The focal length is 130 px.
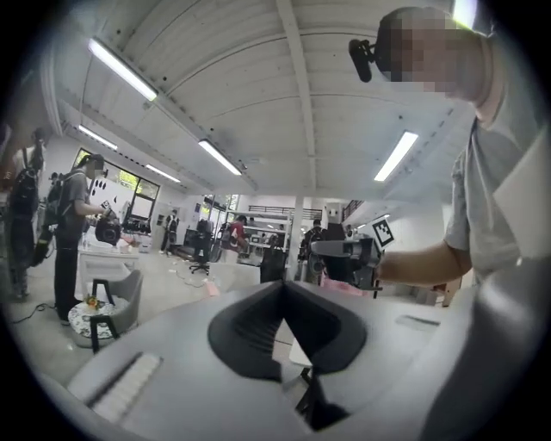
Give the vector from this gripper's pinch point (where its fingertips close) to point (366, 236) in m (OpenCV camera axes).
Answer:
(0.175, -0.016, 0.130)

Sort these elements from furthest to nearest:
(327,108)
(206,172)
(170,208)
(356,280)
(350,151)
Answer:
(170,208) → (206,172) → (350,151) → (327,108) → (356,280)

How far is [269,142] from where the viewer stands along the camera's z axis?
2207 millimetres

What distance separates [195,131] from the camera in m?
1.808

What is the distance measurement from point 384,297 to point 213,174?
6061 mm

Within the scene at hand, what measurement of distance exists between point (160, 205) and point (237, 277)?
16.541 feet

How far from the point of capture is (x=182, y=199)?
14.887 ft

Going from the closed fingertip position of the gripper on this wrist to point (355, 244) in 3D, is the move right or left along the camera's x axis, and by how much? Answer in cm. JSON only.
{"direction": "right", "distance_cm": 14.7}

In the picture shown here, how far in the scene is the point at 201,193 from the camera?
171.34 inches

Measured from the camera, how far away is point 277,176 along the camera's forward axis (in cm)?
344.2

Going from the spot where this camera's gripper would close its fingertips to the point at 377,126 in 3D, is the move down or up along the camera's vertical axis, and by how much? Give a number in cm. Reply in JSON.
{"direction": "up", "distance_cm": 139.2}

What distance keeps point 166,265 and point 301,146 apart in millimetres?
4277

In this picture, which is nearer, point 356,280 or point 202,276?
point 356,280

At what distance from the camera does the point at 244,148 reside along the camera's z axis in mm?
2444

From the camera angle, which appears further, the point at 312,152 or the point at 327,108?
the point at 312,152

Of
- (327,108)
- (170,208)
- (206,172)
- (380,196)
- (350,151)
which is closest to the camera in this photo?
(327,108)

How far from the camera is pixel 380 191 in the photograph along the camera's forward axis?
3.128m

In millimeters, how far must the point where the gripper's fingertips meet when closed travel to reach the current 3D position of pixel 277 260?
2372

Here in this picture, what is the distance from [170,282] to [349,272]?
3022mm

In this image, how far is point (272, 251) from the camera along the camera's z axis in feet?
8.221

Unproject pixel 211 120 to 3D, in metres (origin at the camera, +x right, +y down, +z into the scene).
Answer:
(-1.119, -1.641, 1.718)

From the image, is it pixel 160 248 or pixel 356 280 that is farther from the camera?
pixel 160 248

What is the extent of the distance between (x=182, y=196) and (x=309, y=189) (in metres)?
4.858

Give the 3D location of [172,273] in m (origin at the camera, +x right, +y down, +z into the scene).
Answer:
(-2.415, 1.261, 2.349)

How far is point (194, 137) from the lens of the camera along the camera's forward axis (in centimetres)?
184.4

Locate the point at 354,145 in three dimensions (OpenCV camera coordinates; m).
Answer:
(1.300, -1.260, 1.872)

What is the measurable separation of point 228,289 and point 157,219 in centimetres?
495.6
